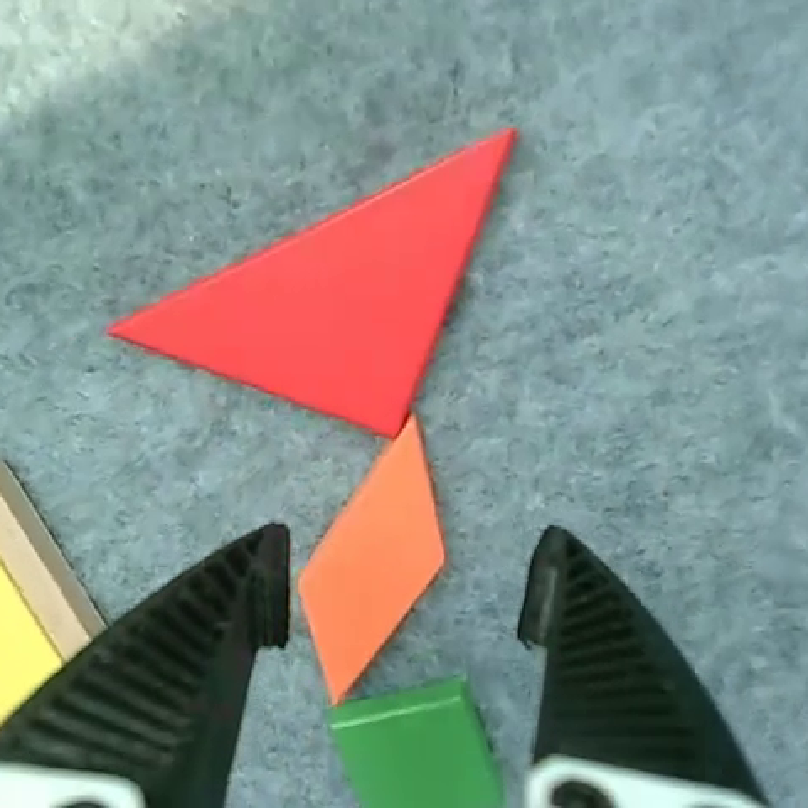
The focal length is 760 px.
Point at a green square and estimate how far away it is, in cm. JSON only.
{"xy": [413, 748], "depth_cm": 19.2}
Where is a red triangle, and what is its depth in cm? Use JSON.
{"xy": [324, 320], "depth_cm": 16.8}
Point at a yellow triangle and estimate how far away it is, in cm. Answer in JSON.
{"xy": [2, 655], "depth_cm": 19.7}
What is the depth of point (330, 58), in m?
0.16
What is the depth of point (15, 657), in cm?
19.7
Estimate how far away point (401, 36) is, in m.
0.15
